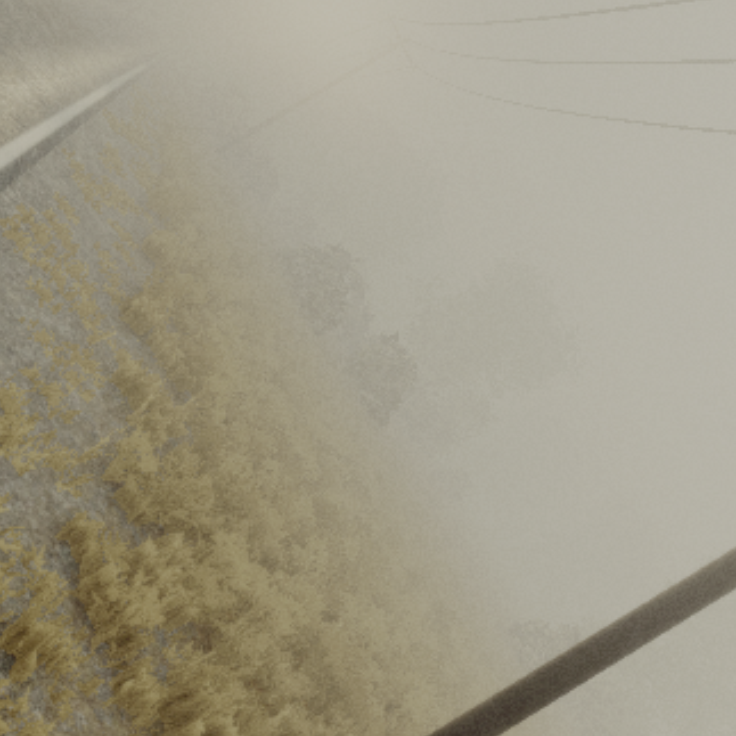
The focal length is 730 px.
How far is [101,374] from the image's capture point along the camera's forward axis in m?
8.25

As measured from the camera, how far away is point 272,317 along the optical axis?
20.2 meters

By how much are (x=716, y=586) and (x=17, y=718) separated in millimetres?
4692

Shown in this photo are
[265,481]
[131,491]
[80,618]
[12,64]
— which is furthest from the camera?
[12,64]

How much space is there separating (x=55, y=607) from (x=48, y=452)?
1571 millimetres

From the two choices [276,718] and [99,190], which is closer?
[276,718]

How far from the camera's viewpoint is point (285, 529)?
9889 mm

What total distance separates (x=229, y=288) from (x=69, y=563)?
12576 mm

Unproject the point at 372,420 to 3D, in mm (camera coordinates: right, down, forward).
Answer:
(303, 2271, 30074)

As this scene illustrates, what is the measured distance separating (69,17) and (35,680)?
69.4ft

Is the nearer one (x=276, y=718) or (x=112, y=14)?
(x=276, y=718)

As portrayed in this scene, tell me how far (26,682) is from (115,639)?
0.94 m

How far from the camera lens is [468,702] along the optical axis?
45.5 ft

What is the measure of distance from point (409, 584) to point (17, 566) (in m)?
12.3

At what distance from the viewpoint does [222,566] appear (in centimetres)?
683

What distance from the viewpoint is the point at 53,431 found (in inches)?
246

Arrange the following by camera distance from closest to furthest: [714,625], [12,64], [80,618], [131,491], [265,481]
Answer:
[80,618], [131,491], [265,481], [12,64], [714,625]

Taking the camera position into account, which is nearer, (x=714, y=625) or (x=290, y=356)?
(x=290, y=356)

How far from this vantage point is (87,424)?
7.16 meters
